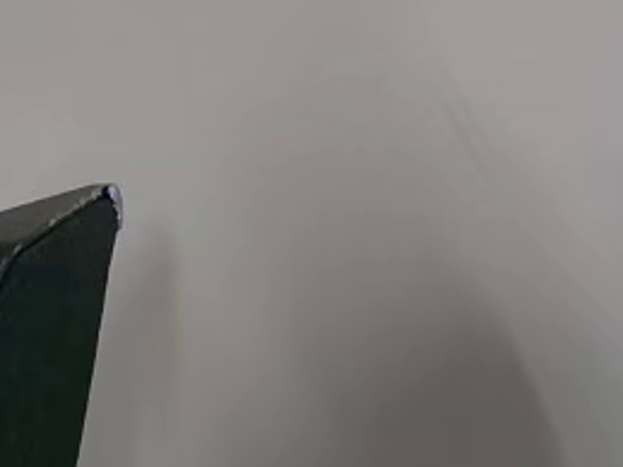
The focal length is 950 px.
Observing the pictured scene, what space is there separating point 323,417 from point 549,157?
54 millimetres

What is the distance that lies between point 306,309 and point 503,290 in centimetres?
2.7

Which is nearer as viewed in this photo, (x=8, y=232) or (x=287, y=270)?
(x=8, y=232)

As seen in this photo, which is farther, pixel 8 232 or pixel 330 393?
pixel 330 393

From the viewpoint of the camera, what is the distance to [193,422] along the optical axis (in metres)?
0.122

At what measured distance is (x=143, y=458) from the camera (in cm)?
11.9

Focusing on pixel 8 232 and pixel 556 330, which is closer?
pixel 8 232

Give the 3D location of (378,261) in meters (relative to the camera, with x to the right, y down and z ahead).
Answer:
(0.010, 0.004, 0.135)

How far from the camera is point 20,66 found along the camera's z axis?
160mm

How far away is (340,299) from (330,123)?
3.2 cm

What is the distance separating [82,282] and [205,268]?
0.040 m

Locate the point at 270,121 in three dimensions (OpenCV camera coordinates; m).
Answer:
(-0.006, -0.018, 0.151)

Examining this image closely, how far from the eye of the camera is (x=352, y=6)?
0.543 ft

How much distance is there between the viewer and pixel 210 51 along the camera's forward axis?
6.31 inches

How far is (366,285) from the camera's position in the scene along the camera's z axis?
0.132m

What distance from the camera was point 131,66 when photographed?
0.159 meters

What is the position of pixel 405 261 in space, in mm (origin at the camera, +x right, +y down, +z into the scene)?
(13, 4, 135)

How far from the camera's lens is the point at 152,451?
4.72 inches

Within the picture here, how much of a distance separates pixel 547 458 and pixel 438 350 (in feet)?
0.064

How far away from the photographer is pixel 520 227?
13.7cm
